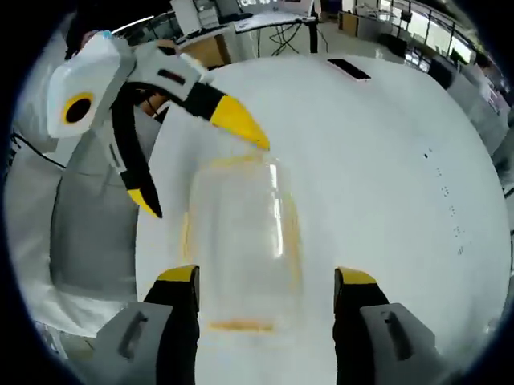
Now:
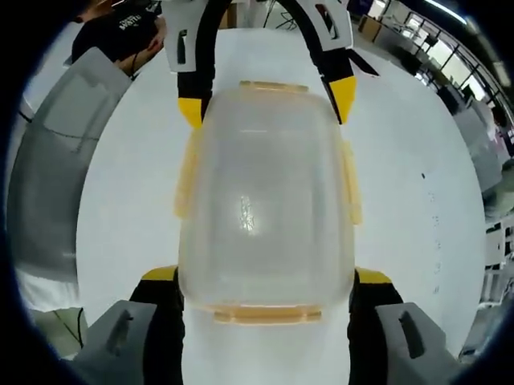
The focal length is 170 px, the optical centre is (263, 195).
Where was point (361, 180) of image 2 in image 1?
[374, 170]
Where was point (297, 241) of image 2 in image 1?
[338, 223]
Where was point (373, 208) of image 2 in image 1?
[388, 189]
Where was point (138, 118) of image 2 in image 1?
[184, 153]
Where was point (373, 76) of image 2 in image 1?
[366, 80]
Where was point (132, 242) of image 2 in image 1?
[205, 251]
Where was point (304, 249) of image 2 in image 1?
[344, 227]
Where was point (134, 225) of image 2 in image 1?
[205, 237]
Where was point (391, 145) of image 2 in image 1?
[392, 137]
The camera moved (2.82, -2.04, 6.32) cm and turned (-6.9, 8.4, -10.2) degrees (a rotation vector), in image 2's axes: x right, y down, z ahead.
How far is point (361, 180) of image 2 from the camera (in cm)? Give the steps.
Same point in image 1: (374, 170)
Lens distortion: too large to triangulate
Depth by eye ~ 18.7 cm
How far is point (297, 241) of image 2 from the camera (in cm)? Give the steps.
Same point in image 1: (338, 223)
Lens distortion: too large to triangulate
Depth by eye ~ 16.2 cm
